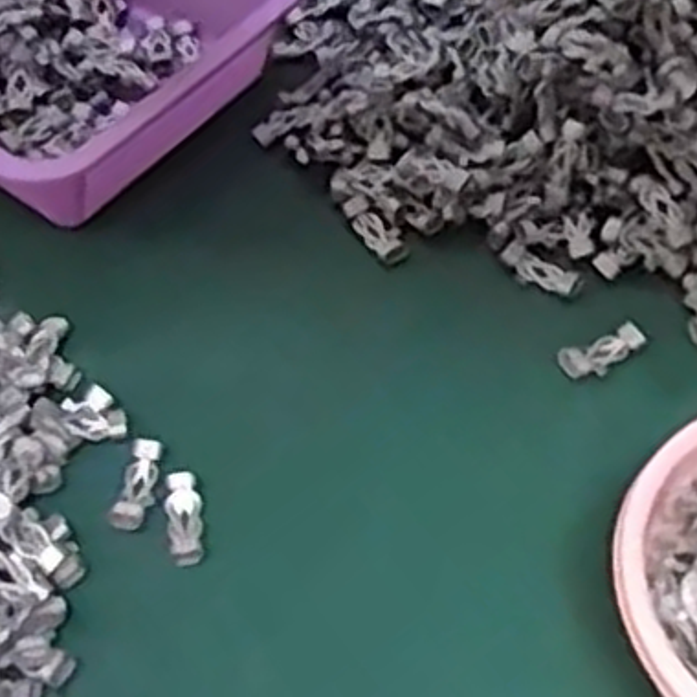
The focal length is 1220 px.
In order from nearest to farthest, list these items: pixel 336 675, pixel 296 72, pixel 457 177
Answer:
pixel 336 675 → pixel 457 177 → pixel 296 72

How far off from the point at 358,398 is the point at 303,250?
9.8 centimetres

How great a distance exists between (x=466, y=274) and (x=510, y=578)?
0.16m

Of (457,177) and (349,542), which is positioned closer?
(349,542)

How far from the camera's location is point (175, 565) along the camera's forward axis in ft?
1.80

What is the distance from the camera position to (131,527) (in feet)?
1.82

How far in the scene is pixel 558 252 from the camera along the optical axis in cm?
64.5

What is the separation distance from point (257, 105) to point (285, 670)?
1.073ft

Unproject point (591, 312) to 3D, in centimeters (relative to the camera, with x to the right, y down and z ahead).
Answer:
(12.3, -1.9, 62.4)

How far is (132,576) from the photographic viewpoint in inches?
21.49

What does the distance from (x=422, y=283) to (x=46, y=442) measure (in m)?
0.20

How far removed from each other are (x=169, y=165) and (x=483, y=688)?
1.065ft

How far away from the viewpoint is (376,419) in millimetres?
586

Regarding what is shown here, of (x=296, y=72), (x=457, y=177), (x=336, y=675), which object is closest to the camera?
(x=336, y=675)

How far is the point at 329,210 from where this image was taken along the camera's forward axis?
665 mm

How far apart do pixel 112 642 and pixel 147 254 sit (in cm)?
21.1

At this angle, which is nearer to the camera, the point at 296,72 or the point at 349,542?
the point at 349,542

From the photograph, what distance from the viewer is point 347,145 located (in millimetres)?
670

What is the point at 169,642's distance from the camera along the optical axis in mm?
533

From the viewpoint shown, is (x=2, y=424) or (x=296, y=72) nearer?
(x=2, y=424)

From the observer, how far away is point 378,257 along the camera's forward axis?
64.6cm

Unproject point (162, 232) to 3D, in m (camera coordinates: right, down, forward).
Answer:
(-0.101, -0.063, 0.663)

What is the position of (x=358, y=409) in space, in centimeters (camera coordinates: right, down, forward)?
(0.5, 2.8, 58.9)
